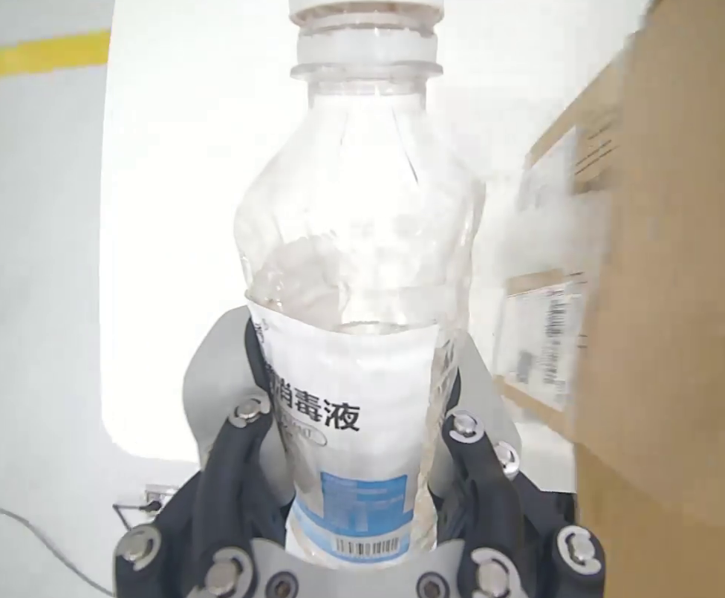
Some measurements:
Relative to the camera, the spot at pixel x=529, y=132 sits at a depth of 357 millimetres.
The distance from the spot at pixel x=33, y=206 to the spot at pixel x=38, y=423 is 646 millimetres.
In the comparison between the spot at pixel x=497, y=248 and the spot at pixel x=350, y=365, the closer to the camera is the spot at pixel x=350, y=365.
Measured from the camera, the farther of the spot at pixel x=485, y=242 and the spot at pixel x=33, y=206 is the spot at pixel x=33, y=206.
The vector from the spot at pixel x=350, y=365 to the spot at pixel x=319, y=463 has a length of 36 millimetres.
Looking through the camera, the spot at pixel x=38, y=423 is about 993 millimetres away.
